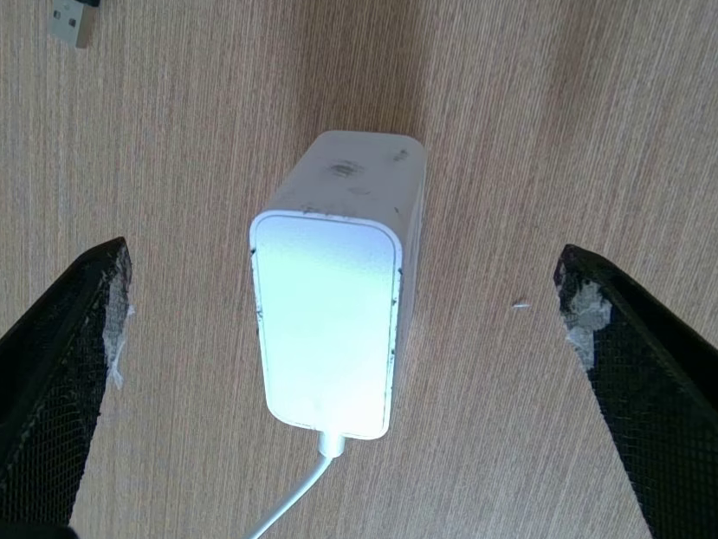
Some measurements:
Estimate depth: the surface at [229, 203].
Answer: Approximately 176 millimeters.
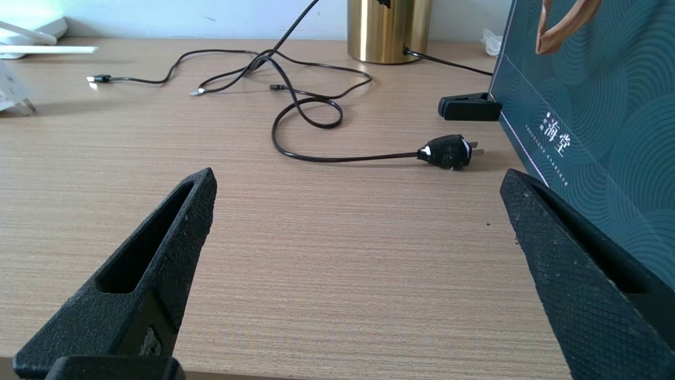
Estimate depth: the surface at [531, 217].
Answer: Approximately 105 millimeters.
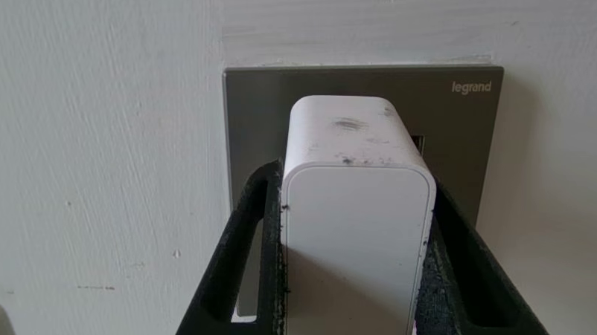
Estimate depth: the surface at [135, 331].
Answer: Approximately 176 millimeters.
